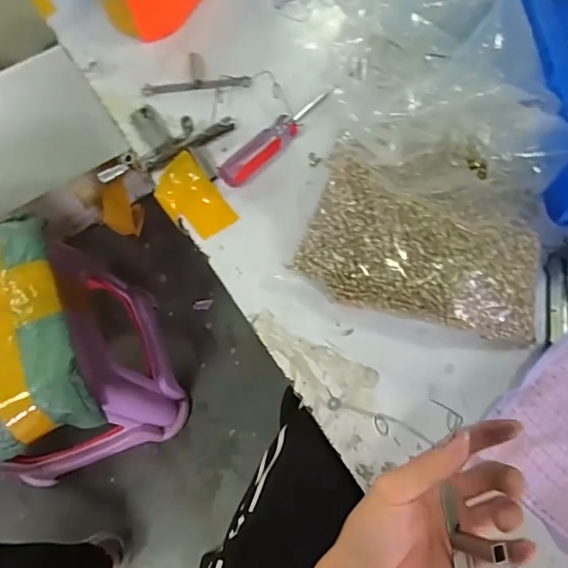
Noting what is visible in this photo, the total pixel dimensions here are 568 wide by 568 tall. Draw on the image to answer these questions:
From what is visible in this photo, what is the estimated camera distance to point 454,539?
300 mm

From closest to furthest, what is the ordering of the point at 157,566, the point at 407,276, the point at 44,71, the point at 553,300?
the point at 407,276, the point at 553,300, the point at 44,71, the point at 157,566

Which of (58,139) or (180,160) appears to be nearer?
(180,160)

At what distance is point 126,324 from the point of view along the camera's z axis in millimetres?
1150

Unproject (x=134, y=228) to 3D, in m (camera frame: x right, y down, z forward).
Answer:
(-0.369, -0.136, 1.200)

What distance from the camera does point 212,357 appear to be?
1114 mm

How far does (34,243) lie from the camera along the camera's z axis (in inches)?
28.47

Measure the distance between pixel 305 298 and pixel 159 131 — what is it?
0.23 m

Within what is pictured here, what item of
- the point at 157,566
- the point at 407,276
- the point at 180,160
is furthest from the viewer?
the point at 157,566

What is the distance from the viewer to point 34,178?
0.86 m

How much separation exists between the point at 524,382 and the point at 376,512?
0.20 meters

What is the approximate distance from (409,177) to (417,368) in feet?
0.56

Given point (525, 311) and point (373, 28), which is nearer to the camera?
point (525, 311)

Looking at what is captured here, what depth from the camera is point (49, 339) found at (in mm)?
662

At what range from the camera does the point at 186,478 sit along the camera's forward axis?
1.04m

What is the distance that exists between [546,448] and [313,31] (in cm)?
49.8

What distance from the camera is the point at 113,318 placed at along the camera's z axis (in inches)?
44.81

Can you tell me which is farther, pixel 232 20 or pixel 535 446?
pixel 232 20

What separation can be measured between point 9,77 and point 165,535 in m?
0.91

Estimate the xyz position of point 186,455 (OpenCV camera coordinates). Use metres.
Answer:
(-0.214, 0.381, 1.058)

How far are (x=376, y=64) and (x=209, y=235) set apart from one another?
0.794 ft

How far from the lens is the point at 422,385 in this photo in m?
0.41

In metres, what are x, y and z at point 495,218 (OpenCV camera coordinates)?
(0.181, -0.056, 0.400)
